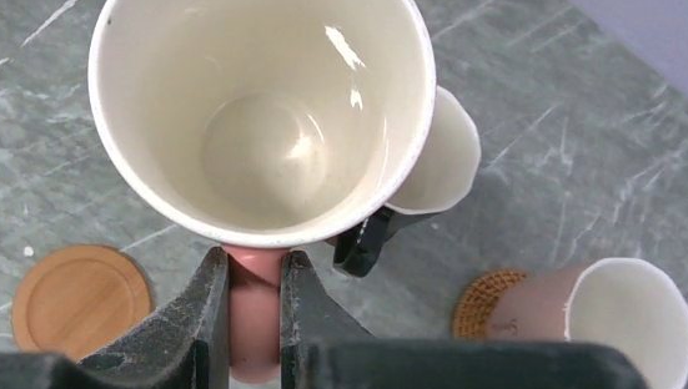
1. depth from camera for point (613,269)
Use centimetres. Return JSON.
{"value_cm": 33.5}
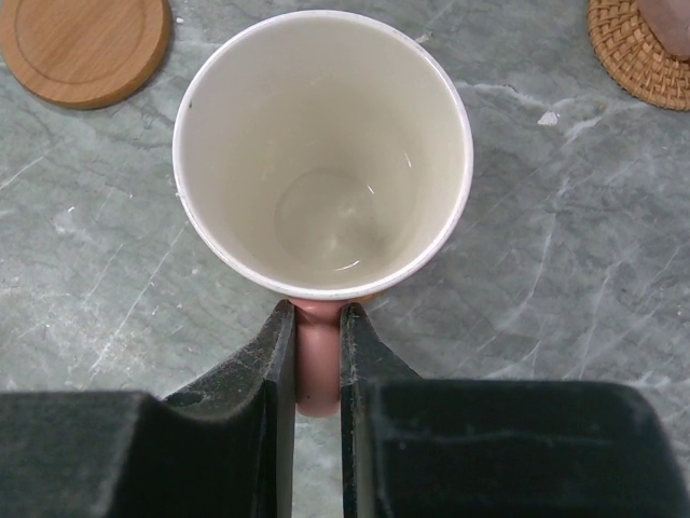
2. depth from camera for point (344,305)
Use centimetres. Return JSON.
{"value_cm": 13.7}
